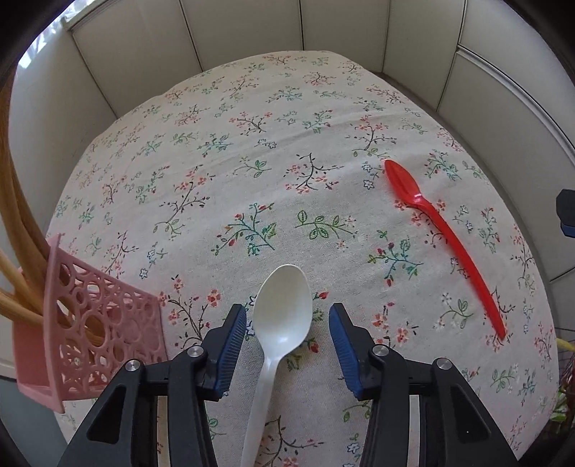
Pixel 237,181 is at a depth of 192 mm.
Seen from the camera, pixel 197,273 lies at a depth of 156 mm.
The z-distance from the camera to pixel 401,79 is 676 mm.
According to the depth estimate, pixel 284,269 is 133 mm from the camera.
